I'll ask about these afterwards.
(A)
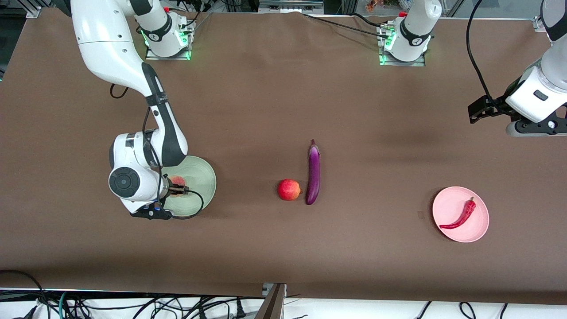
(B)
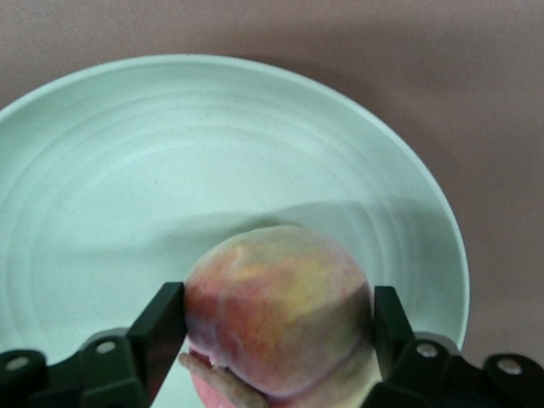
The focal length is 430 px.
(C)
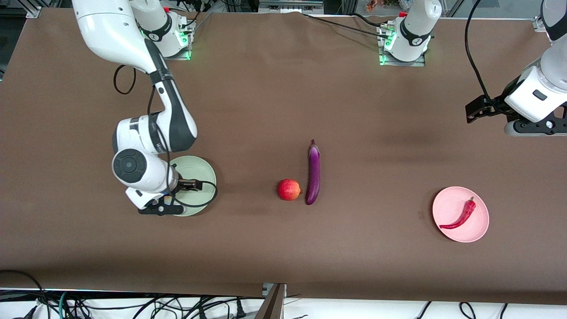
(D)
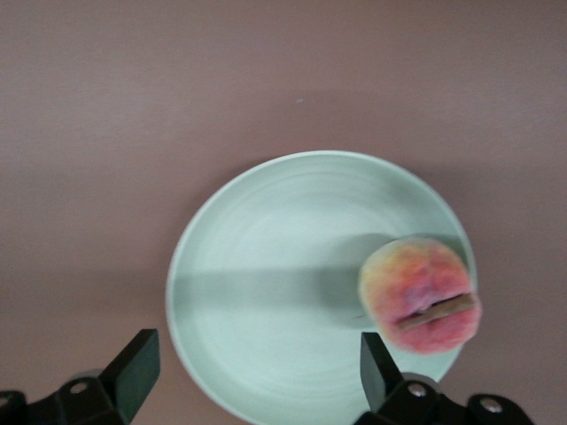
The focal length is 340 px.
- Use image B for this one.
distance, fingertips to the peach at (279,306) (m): 0.030
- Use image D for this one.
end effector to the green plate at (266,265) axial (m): 0.106
